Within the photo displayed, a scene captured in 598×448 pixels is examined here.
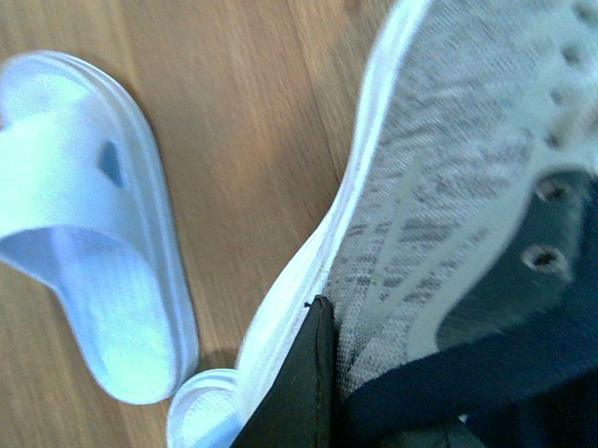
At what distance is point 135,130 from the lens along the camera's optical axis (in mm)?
215

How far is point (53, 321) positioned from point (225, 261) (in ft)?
0.542

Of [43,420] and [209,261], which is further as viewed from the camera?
[43,420]

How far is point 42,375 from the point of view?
294 millimetres

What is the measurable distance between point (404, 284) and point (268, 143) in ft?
0.473

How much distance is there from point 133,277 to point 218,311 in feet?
0.185

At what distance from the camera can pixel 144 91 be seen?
22.2 centimetres

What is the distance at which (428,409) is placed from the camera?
61 mm

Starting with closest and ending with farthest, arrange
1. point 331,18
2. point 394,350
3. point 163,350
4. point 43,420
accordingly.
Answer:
point 394,350, point 331,18, point 163,350, point 43,420

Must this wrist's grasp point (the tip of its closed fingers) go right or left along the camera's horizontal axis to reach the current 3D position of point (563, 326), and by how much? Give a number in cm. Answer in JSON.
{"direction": "right", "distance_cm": 3.6}

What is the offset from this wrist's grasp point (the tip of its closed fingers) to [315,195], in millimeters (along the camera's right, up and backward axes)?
(0, 39, -97)

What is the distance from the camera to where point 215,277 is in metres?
0.225

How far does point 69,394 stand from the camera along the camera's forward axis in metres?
0.287

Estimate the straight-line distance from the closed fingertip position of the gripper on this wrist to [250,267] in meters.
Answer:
0.120

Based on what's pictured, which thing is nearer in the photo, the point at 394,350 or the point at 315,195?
the point at 394,350

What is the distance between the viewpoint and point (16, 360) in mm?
302

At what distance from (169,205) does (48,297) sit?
0.141 m

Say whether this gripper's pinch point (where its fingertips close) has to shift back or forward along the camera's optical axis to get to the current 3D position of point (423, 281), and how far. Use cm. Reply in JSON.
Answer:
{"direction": "back", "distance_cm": 2.7}

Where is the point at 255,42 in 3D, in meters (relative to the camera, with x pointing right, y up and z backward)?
(-0.023, 0.100, -0.199)

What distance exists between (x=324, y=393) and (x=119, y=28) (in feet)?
0.803

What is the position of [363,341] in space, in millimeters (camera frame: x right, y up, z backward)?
(13, -22, -73)

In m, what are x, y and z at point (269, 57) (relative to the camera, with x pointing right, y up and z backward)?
(-0.015, 0.091, -0.198)

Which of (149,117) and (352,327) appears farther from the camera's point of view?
(149,117)

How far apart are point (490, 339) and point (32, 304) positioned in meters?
0.331

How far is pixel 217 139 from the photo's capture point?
0.696 feet

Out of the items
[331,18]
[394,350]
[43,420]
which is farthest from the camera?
[43,420]

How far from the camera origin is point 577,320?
62 mm
